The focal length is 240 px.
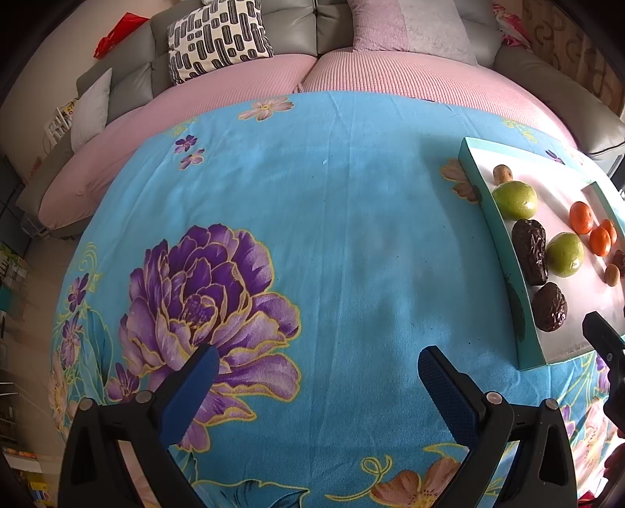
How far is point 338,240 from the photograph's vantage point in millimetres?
184

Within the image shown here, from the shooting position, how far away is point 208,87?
450 millimetres

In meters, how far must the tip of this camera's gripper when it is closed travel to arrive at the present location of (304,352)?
0.025

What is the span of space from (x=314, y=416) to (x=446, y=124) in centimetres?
36.8

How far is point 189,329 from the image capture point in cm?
16.4

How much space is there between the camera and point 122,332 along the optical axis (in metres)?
0.169

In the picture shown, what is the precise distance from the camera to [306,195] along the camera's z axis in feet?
0.691

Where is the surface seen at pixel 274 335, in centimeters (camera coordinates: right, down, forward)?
(-2.8, 4.1, 15.7)

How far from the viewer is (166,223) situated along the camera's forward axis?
21.8cm

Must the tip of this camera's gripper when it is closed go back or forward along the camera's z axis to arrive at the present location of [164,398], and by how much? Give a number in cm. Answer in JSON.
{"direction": "back", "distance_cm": 7.1}

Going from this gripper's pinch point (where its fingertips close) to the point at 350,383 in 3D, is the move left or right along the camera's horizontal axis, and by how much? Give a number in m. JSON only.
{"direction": "right", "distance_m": 0.021}

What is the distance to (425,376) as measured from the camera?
0.313ft

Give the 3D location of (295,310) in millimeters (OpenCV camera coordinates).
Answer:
(-15, 24, 163)

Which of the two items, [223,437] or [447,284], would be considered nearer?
[223,437]

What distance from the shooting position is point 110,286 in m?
0.191

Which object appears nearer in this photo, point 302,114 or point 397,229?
point 397,229

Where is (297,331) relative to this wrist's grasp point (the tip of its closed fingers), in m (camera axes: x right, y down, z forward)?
(-0.012, 0.003, 0.025)

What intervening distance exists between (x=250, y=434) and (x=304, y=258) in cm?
13.1

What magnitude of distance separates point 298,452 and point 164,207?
0.905 feet

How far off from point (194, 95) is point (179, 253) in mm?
559

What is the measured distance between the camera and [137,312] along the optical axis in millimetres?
175

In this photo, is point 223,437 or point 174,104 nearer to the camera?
point 223,437

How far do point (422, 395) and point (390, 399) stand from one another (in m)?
0.021

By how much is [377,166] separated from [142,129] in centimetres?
65.0

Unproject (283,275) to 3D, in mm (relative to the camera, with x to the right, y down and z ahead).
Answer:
(-24, 0, 174)

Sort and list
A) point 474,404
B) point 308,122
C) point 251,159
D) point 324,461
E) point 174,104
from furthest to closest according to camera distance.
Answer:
point 174,104
point 308,122
point 251,159
point 324,461
point 474,404

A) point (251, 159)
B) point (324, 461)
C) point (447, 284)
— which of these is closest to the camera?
point (324, 461)
